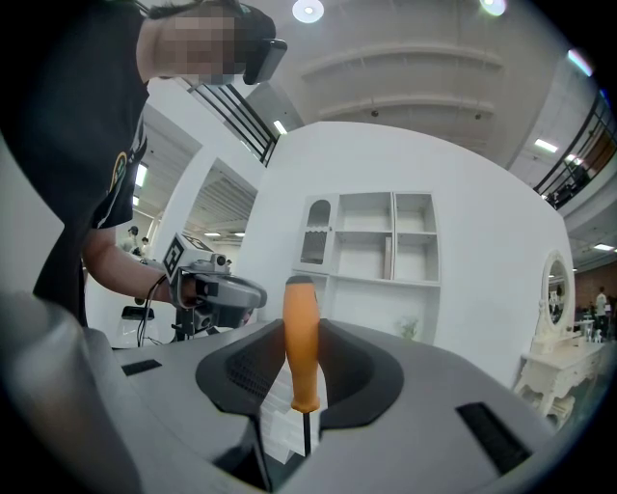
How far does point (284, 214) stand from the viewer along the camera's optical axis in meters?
1.67

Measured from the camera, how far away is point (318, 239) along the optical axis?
1.10 m

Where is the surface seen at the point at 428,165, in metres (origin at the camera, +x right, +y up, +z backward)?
(1.239, 0.844, -1.127)

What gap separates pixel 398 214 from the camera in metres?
1.15

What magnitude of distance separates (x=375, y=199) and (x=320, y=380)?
1256 millimetres

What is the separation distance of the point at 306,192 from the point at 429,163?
55.04 inches

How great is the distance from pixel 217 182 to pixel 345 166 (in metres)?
2.11

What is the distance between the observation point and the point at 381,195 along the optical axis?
103.9 cm

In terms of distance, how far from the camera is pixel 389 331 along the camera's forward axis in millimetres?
918

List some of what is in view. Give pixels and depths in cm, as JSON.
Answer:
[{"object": "screwdriver", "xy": [299, 338], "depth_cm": 10.2}]

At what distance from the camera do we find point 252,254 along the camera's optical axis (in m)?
1.72

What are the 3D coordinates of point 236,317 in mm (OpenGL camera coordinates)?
(-115, -114, -211)

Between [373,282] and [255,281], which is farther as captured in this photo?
[255,281]

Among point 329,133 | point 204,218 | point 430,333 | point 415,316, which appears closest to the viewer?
point 430,333

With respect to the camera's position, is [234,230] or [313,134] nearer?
[313,134]

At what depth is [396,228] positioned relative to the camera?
2.898 feet

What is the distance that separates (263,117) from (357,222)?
495.0cm

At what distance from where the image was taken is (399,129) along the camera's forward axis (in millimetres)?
1393
